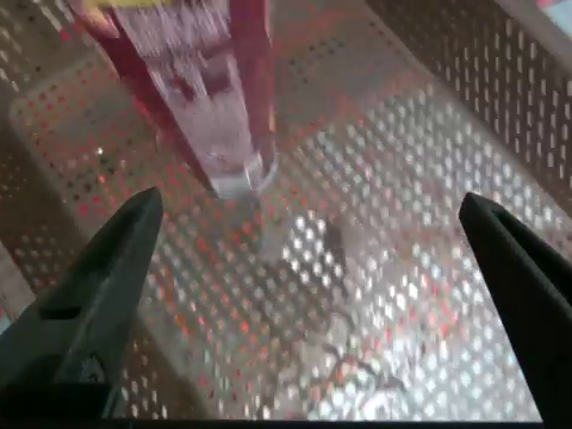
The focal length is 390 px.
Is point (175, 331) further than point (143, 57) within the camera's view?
Yes

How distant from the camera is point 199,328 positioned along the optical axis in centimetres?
28.1

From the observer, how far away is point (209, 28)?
123 millimetres

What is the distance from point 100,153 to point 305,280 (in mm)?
188

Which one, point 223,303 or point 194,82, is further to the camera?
point 223,303

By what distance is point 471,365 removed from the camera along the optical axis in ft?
0.950

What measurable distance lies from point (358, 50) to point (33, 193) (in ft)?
0.907

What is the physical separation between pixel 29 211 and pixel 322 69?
9.62 inches

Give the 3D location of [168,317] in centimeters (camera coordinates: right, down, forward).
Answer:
(-8.5, 7.4, 28.1)

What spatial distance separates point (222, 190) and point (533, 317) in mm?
207

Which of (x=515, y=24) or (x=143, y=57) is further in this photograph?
(x=515, y=24)

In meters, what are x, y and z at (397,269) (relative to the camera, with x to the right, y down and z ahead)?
(0.084, 0.043, 0.303)

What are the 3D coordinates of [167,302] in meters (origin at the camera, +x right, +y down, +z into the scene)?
(-0.087, 0.064, 0.284)

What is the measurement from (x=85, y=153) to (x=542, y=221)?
36.7cm

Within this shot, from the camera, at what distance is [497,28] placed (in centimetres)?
27.7

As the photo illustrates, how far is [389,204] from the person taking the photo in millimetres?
314

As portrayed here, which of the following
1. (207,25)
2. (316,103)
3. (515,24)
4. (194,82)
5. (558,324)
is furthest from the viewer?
(316,103)

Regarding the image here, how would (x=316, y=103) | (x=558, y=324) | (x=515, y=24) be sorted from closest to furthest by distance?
(x=558, y=324)
(x=515, y=24)
(x=316, y=103)

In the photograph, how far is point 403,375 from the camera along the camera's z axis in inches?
11.21

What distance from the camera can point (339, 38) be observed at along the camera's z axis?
0.339m

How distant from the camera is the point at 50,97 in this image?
31.0 centimetres

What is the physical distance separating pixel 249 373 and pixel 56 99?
260 mm

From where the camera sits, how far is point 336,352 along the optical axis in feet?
0.938
